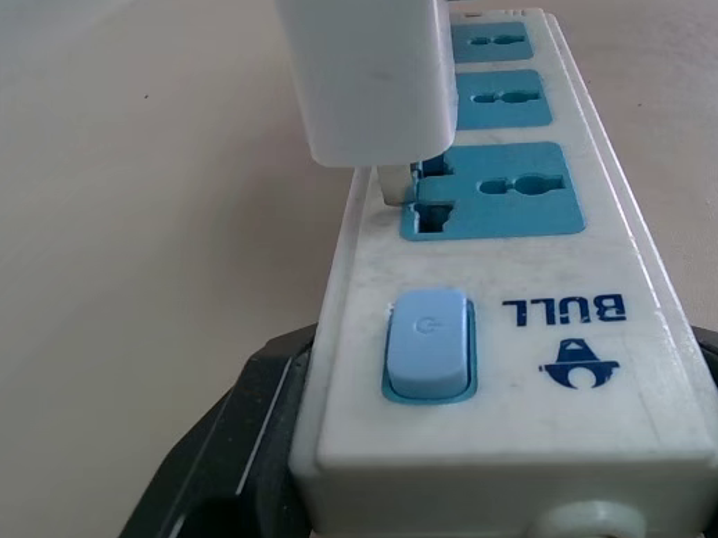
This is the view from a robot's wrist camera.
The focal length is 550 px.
depth from camera for the socket
Answer in m.
That's 0.110 metres.

Tell me the width of the blue rocker switch in the real world. Answer in m.
It's about 0.011 metres across.

Tell me how far into the scene the blue rocker switch sits, measured from the camera. Answer in m.
Roughly 0.074 metres.

